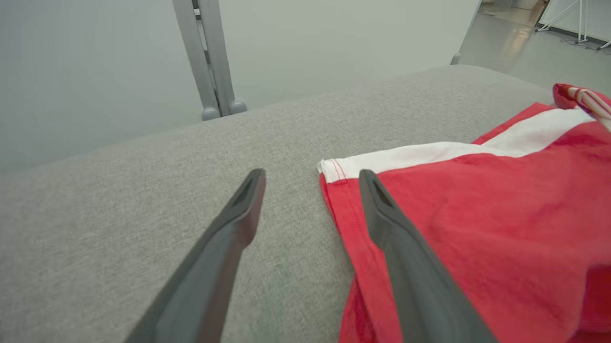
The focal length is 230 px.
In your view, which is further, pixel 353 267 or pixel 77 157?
pixel 77 157

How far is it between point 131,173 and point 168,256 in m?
0.102

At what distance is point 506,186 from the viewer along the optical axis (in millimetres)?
173

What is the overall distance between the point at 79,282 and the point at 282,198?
133 millimetres

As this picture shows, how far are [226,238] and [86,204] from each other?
17.9cm

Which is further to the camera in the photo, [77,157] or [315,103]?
[315,103]

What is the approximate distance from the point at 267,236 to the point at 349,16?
63.8 cm

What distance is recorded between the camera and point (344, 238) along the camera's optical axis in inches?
5.93

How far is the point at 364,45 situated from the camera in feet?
2.238

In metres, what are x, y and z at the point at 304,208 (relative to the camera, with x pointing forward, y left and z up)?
(0.174, 0.001, -0.033)

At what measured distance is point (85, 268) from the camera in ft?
0.447

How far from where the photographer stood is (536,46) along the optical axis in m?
2.215

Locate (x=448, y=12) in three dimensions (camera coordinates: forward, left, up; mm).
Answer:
(792, -499, 533)

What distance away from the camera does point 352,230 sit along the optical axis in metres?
0.156

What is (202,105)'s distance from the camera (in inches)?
21.16

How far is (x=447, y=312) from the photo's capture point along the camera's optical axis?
0.173ft

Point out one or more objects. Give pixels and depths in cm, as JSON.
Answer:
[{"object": "garment", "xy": [478, 219], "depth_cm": 15.5}]

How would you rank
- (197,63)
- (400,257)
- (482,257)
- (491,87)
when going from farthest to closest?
(197,63), (491,87), (482,257), (400,257)
